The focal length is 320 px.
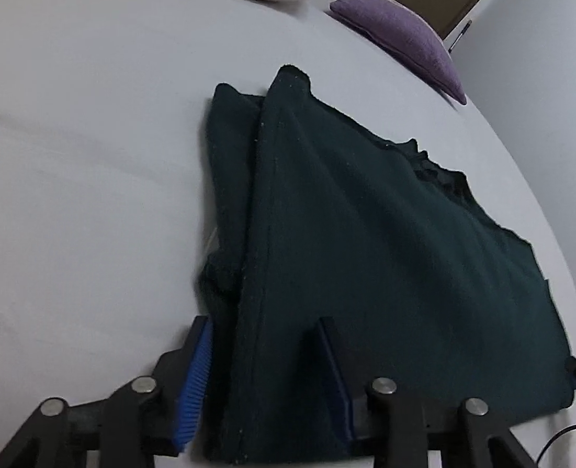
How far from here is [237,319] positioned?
120mm

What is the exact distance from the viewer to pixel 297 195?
17.0cm

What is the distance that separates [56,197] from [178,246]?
0.06 m

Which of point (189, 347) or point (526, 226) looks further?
point (526, 226)

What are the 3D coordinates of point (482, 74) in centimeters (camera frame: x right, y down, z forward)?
(140.7, -112.8, 178.5)

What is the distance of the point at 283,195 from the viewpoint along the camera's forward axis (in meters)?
0.17

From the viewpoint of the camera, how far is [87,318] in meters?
0.10

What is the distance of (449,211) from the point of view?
10.71 inches

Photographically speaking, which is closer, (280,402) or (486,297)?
(280,402)

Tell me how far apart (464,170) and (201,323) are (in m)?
0.46

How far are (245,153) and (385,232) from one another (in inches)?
3.81

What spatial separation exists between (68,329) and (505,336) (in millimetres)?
298

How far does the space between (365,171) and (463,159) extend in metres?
0.35

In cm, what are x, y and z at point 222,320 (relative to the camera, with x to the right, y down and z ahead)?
(-2.6, 3.4, 12.3)

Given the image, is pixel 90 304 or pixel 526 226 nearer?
pixel 90 304

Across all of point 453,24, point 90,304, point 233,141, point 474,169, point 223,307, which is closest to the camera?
point 90,304

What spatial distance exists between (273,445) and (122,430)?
0.07m

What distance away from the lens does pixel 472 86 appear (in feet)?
6.11

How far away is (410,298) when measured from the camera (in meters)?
0.18

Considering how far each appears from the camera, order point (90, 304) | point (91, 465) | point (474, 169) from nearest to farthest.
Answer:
1. point (91, 465)
2. point (90, 304)
3. point (474, 169)

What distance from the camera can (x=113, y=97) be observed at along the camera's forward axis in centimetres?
16.1

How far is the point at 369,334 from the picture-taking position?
15.3cm

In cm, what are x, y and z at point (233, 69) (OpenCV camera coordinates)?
(-4.4, -14.0, 24.6)
